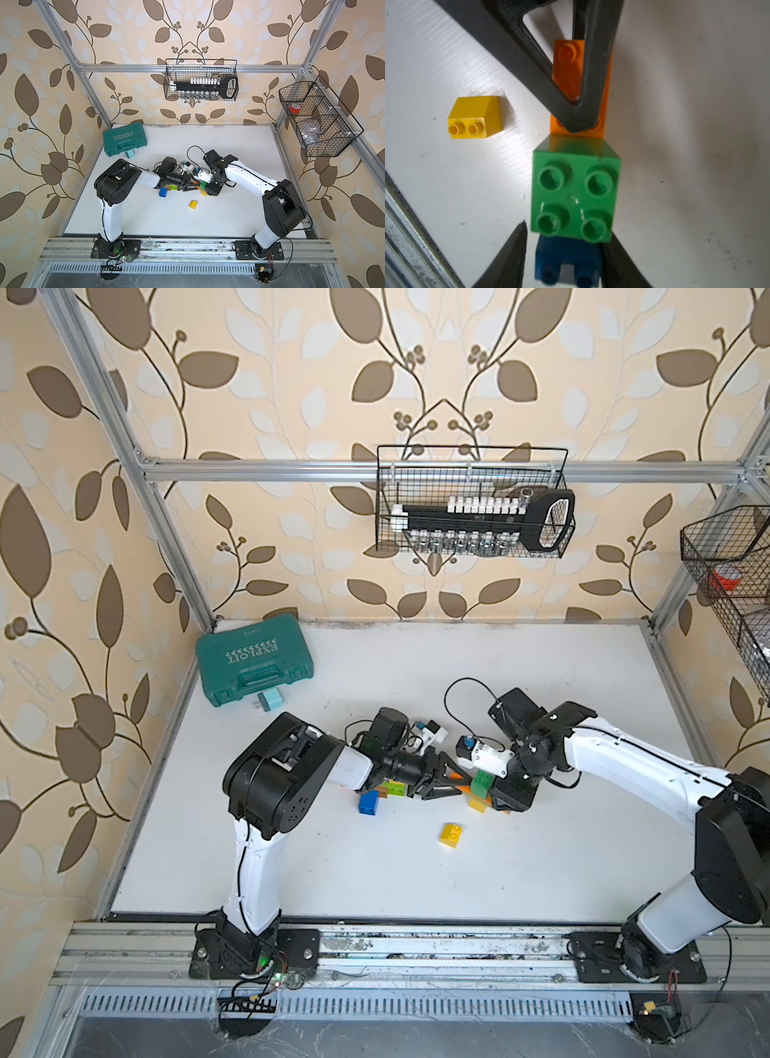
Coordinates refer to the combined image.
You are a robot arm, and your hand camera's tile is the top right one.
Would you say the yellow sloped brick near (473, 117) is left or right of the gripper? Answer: left
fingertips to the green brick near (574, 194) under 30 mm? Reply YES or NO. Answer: NO
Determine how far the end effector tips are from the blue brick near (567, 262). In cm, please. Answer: ~2.4 cm
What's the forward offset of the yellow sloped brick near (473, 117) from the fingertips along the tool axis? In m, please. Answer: ~0.059 m
